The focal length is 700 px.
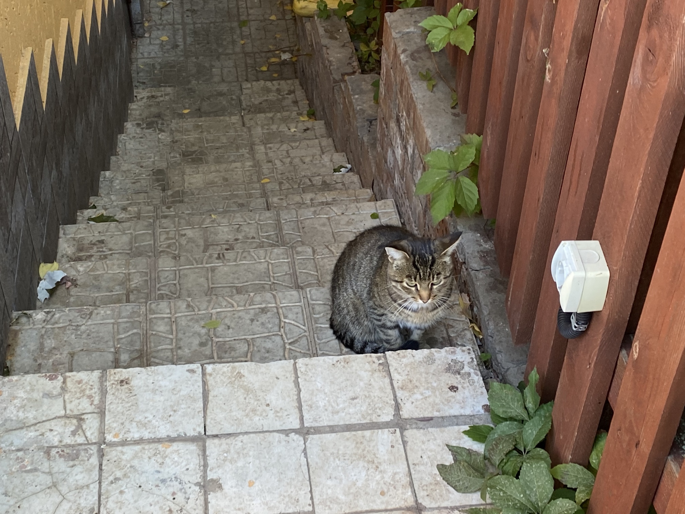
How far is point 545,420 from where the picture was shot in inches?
95.1

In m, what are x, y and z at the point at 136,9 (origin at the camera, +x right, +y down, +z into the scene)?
(-3.02, -3.63, 10.29)

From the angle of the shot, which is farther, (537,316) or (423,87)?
(423,87)

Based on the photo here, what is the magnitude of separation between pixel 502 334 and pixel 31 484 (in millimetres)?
1938

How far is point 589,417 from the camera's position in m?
2.16

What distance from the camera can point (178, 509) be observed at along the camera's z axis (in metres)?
2.34

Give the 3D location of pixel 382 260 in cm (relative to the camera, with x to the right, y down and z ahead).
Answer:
(21, 2, 368)

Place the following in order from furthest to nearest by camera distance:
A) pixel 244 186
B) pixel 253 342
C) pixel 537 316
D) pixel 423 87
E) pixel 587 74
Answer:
pixel 244 186 > pixel 423 87 > pixel 253 342 > pixel 537 316 > pixel 587 74

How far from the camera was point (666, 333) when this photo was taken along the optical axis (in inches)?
66.6

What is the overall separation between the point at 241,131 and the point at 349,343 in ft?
16.0

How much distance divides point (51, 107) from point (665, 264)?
4100 millimetres

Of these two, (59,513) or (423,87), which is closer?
(59,513)

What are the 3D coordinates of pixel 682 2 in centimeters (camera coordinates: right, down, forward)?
(77, -57, 159)

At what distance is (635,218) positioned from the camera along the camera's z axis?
1807mm

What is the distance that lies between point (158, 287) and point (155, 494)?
187cm

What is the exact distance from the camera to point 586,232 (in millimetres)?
2182

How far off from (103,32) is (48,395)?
5.77 metres

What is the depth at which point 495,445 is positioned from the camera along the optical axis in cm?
243

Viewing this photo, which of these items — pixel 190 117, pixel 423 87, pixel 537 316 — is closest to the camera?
pixel 537 316

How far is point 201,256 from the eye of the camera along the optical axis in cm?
430

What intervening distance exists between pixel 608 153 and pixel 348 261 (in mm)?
2032

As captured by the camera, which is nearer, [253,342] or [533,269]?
[533,269]

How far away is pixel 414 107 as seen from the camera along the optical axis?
4.20m
